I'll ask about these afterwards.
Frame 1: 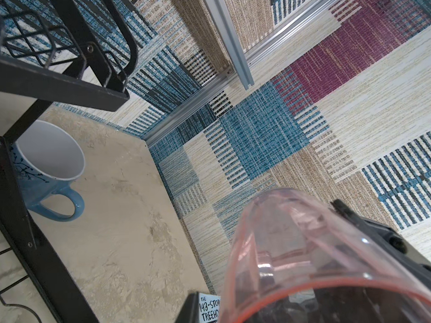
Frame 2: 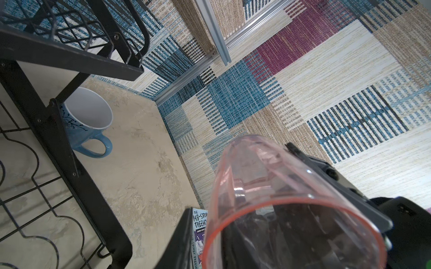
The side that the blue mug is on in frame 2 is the left.
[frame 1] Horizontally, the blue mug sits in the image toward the left.
